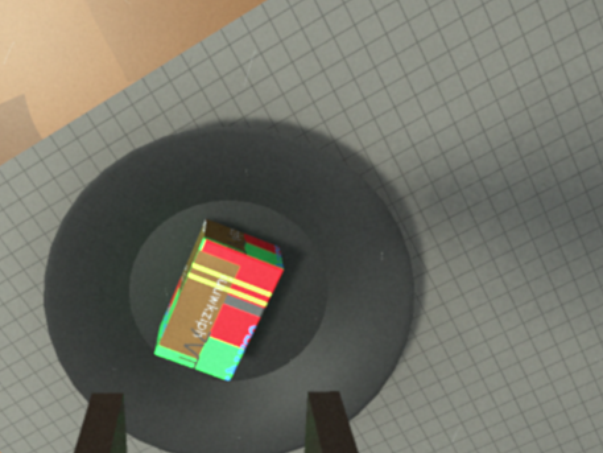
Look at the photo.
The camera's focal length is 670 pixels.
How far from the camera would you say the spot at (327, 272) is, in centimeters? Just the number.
32.0

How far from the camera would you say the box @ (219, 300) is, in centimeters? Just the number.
28.9

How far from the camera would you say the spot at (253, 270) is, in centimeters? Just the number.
28.6

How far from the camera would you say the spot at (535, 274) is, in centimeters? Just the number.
33.6

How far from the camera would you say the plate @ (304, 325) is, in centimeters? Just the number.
32.9

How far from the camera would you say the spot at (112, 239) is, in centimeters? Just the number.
29.7

